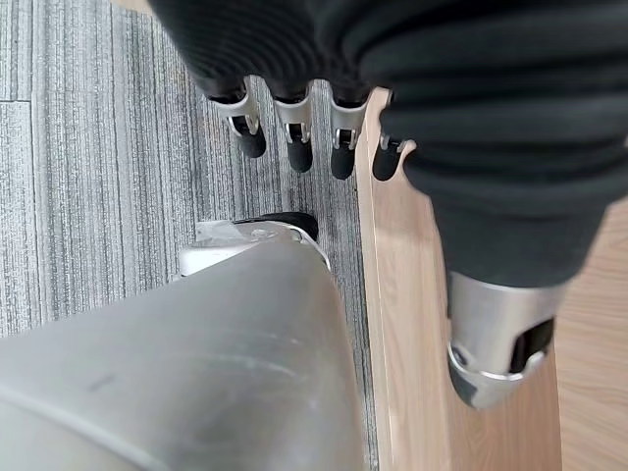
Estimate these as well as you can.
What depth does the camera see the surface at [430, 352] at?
The distance from the camera to the surface at [430, 352] is 54.3 centimeters.

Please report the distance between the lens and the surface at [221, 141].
The scene depth at the surface at [221, 141] is 54.0 centimeters.

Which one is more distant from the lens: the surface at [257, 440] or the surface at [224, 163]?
In terms of distance to the camera, between the surface at [257, 440] and the surface at [224, 163] the larger belongs to the surface at [224, 163].

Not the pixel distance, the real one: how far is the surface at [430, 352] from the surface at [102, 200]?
distance from the surface at [430, 352] to the surface at [102, 200] is roughly 60.4 centimeters

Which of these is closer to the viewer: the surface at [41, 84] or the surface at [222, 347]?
Depth-wise, of the surface at [41, 84] and the surface at [222, 347], the nearer is the surface at [222, 347].

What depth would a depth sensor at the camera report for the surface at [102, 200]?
In camera coordinates, the surface at [102, 200] has a depth of 49.9 centimeters.

